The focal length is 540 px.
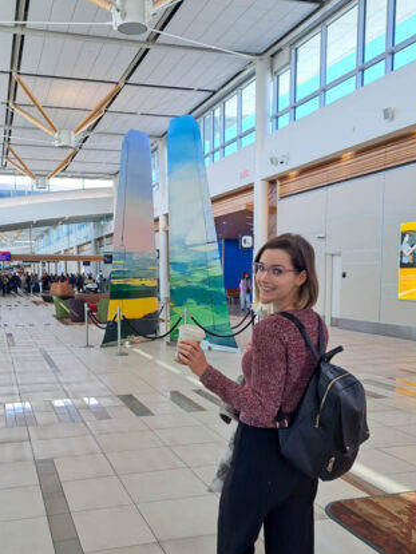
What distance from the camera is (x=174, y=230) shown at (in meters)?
12.2

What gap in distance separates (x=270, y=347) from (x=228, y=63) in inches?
822

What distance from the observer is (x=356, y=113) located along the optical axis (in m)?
15.3

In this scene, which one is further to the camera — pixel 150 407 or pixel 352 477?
pixel 150 407

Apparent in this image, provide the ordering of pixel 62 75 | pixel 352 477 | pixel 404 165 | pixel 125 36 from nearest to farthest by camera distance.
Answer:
1. pixel 352 477
2. pixel 404 165
3. pixel 125 36
4. pixel 62 75

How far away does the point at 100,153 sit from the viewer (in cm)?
3316

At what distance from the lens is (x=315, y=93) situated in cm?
1740

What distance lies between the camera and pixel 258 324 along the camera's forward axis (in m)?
1.90

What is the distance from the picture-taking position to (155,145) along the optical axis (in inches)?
1246

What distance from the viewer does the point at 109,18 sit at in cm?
1658

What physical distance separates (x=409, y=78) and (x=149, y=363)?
9140 mm

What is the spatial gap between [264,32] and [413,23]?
18.6 ft

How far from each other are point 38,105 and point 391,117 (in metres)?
13.4

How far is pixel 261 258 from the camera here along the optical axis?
79.0 inches

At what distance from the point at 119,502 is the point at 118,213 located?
9.61m

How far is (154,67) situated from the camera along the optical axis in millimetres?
20822

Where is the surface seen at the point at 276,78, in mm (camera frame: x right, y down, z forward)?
(2368, -6958, 20035)

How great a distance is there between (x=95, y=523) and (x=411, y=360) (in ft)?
28.1

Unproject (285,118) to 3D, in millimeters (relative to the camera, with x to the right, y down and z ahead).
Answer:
(2625, -5387, 19356)

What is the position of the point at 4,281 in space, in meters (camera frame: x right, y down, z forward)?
(-17.18, 0.40, 44.84)

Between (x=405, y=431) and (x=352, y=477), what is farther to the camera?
(x=405, y=431)

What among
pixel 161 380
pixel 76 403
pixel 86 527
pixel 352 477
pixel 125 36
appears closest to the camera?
pixel 86 527

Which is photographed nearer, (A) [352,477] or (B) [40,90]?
(A) [352,477]
